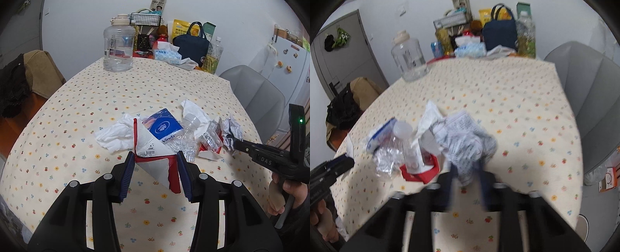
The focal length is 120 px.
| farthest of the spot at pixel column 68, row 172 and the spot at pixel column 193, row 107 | The spot at pixel column 193, row 107. |
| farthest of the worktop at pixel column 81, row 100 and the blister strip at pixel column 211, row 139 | The worktop. |
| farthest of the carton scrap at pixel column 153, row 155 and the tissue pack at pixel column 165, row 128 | The tissue pack. |
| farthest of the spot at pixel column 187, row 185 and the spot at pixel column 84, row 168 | The spot at pixel column 84, row 168. |
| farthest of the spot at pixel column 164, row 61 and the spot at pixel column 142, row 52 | The spot at pixel column 142, row 52. |
